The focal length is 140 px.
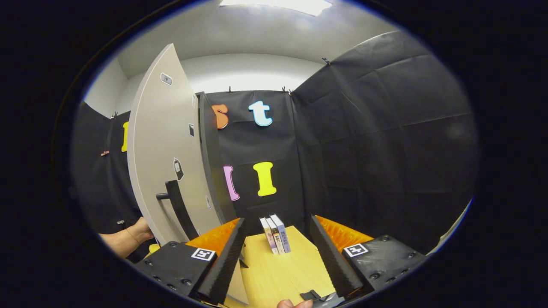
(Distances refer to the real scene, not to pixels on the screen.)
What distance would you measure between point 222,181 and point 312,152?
646mm

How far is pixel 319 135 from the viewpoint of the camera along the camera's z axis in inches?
34.26

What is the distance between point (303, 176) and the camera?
42.52 inches

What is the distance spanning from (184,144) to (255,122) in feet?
2.700

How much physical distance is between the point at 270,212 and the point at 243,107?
38.88 inches

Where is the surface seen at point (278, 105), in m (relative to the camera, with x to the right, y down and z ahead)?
(0.027, -0.526, 1.137)

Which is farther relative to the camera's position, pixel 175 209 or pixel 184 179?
pixel 184 179

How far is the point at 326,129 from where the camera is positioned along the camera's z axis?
0.793 m

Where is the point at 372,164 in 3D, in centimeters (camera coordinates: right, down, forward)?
(44.9, 3.5, 51.7)

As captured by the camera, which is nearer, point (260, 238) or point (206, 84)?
point (260, 238)

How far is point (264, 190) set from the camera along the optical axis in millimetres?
1012

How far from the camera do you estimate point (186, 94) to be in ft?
0.957

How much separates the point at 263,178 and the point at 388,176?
827 millimetres

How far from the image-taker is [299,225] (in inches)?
41.51

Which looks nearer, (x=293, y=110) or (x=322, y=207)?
(x=322, y=207)

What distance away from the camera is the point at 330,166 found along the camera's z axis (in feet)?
2.606

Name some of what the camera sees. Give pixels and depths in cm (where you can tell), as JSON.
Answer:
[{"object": "dark handle", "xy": [178, 205], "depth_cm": 13.2}, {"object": "cabinet door", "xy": [165, 163], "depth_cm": 17.0}, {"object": "yellow tabletop", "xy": [278, 274]}]

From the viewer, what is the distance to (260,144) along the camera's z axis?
103.9cm
